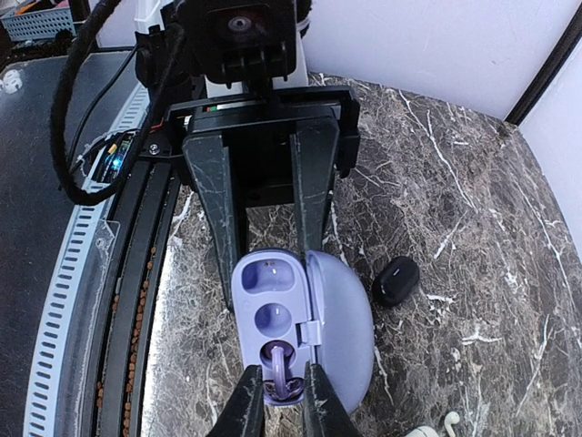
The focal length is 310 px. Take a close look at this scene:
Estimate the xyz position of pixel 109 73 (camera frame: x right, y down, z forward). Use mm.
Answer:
(-314, -265, 465)

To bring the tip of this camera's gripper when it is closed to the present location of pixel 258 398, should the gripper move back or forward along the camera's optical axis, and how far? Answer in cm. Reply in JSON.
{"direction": "back", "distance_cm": 2.2}

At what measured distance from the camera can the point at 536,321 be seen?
32.7cm

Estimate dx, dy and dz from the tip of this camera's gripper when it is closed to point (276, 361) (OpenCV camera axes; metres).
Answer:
(-0.002, -0.002, 0.007)

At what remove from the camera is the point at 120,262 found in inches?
11.84

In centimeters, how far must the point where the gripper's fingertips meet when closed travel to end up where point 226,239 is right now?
5.7

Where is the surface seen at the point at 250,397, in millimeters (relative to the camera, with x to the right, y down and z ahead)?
(-8, 46, 71)

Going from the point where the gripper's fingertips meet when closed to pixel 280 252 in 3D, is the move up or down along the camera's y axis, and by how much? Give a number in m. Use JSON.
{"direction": "up", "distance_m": 0.041}

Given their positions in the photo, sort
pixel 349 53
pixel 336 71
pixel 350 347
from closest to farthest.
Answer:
pixel 350 347
pixel 349 53
pixel 336 71

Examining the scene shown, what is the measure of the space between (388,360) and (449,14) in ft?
1.983

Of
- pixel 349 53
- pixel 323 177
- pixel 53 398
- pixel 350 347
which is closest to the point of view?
pixel 350 347

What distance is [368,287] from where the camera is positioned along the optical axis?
32.7cm

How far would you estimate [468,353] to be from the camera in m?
0.297

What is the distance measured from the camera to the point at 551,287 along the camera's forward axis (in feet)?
1.186

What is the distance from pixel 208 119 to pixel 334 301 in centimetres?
9.9

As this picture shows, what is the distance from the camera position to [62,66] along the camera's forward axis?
0.470 metres

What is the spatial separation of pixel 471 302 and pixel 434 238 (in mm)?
97

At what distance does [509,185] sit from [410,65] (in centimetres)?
31.7

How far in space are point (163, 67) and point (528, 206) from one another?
0.621m

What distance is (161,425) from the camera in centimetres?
22.5

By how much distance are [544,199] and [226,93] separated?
63.5 centimetres

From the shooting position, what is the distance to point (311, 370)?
3.29 inches

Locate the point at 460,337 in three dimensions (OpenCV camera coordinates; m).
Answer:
(0.209, 0.138, 0.307)

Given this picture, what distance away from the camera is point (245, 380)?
7.9 cm

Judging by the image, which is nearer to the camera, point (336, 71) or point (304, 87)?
point (304, 87)

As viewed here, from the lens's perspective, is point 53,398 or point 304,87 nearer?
point 304,87

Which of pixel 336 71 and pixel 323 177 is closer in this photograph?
pixel 323 177
